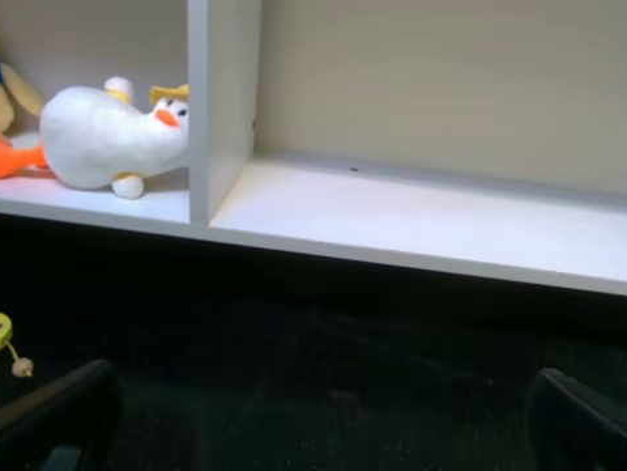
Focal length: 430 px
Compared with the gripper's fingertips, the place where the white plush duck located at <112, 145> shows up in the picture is higher.
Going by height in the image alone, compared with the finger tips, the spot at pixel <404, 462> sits lower.
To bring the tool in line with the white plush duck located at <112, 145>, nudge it left.
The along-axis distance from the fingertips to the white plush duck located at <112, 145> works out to 9.0 in.
